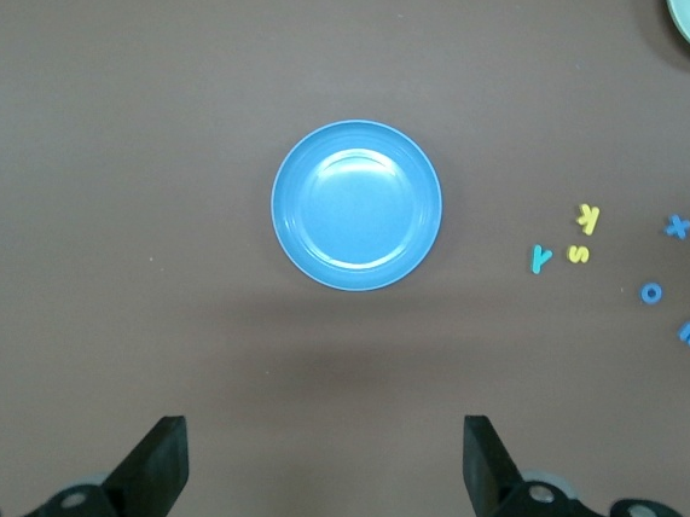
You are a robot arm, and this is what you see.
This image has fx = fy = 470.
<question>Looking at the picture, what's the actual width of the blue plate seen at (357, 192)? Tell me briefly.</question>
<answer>The true width of the blue plate seen at (357, 192) is 19.6 centimeters.</answer>
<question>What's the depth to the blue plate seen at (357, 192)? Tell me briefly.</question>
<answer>In camera coordinates, the blue plate seen at (357, 192) has a depth of 55.6 centimeters.</answer>
